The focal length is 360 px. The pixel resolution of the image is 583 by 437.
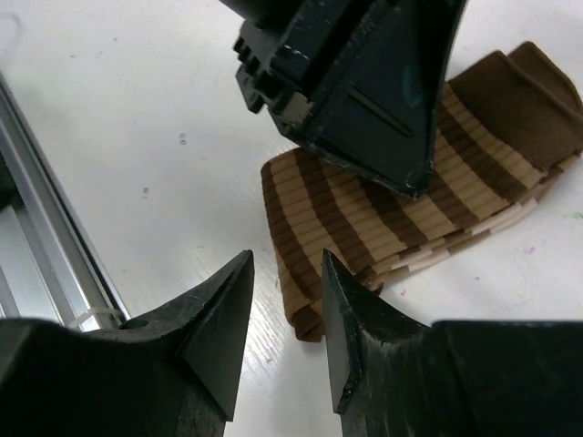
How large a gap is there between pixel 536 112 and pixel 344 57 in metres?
0.12

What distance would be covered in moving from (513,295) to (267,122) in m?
0.17

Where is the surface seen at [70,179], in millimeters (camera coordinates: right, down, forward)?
(-153, -25, 238)

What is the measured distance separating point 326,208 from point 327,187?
0.040 ft

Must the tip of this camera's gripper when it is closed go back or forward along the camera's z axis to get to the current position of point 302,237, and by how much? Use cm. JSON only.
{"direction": "forward", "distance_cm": 2.8}

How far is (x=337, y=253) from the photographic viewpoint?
17.3 centimetres

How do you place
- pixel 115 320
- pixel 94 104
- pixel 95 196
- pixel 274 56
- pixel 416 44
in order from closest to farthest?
1. pixel 274 56
2. pixel 416 44
3. pixel 115 320
4. pixel 95 196
5. pixel 94 104

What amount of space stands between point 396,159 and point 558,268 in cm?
9.8

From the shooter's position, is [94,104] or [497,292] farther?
[94,104]

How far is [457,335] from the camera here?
33 mm

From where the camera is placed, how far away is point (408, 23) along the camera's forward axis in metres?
0.12

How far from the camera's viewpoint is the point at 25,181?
0.24 m

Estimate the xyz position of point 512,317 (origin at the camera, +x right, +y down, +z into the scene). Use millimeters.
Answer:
(100, 47, 166)

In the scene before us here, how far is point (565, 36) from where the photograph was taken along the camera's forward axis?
0.21 meters

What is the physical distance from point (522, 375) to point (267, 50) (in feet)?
0.33

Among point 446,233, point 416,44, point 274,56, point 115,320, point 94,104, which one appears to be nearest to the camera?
point 274,56

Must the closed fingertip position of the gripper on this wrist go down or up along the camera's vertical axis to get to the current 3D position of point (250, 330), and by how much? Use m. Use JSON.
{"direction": "down", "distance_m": 0.040}

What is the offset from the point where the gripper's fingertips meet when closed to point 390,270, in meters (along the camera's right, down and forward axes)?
(0.050, 0.008, 0.025)

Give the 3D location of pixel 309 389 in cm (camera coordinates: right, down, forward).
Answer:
(0.5, 8.3, 17.2)

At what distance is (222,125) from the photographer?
231 mm

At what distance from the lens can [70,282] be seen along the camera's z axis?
0.21 meters

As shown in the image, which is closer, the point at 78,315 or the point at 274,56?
the point at 274,56

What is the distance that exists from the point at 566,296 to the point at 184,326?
0.17 meters

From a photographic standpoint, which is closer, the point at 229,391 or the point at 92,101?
the point at 229,391

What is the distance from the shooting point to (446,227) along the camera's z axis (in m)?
0.17

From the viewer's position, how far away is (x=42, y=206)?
0.23 metres

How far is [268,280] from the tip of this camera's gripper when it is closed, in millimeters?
47
